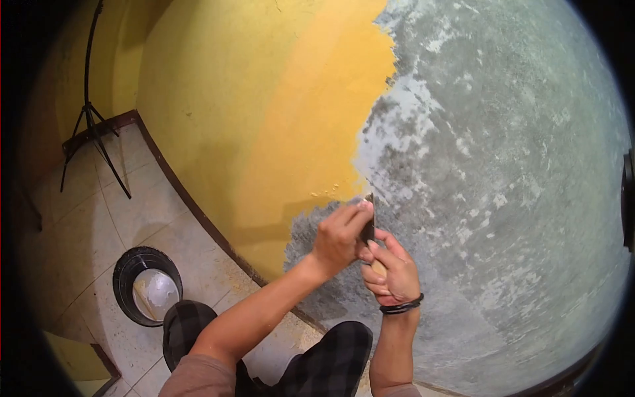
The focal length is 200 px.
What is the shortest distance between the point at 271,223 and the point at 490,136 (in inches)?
20.56

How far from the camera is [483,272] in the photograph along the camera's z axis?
310 mm

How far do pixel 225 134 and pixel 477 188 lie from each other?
576 mm

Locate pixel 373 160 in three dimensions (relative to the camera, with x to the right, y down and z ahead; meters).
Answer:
(0.080, -0.066, 0.331)

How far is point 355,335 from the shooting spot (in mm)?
404

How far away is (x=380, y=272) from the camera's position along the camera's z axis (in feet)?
0.926

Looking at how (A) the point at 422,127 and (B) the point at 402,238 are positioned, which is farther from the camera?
(B) the point at 402,238

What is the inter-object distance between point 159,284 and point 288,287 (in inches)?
20.50

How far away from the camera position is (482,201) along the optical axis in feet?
0.866

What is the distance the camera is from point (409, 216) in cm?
34.4

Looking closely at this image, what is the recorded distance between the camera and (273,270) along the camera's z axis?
62.6 centimetres

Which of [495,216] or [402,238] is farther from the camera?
[402,238]

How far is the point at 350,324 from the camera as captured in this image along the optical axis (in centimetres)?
43.5

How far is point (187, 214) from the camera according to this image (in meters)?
0.762

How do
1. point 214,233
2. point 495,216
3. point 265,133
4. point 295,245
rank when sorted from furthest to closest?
point 214,233 → point 295,245 → point 265,133 → point 495,216

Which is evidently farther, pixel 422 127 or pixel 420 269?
pixel 420 269

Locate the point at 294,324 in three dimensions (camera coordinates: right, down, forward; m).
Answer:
(-0.129, 0.513, 0.719)

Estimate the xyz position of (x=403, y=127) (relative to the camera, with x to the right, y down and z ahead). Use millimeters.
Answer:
(119, -111, 283)

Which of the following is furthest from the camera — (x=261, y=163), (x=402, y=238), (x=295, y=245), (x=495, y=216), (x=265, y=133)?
(x=295, y=245)

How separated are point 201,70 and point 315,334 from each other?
105.1 cm

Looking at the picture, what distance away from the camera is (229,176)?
0.538 meters

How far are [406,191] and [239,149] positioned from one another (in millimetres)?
404

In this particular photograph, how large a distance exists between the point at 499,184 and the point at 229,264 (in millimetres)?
899
